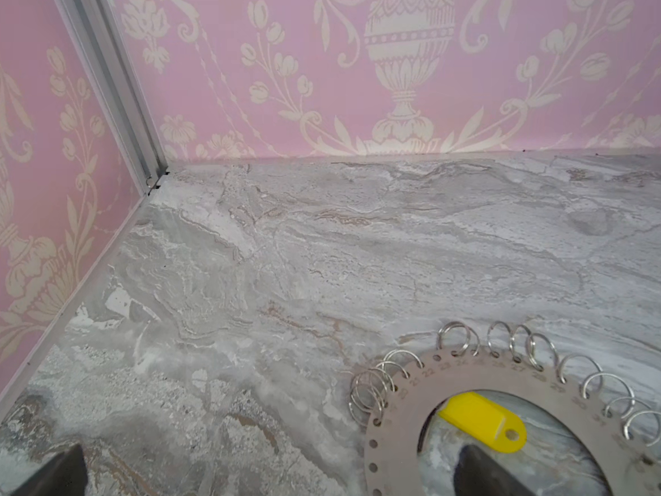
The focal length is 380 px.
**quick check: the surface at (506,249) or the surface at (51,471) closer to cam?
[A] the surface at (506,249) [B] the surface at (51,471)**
B

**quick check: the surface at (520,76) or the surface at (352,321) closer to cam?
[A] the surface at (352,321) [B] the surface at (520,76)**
A

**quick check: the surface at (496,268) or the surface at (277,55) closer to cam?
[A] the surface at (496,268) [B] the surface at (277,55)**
A

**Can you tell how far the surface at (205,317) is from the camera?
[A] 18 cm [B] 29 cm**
B

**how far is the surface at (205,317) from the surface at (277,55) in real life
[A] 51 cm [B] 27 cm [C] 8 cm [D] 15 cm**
B

